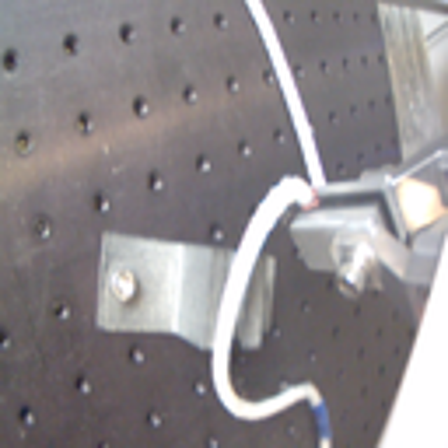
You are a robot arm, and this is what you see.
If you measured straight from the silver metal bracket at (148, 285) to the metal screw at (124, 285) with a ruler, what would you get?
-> 0.5 inches
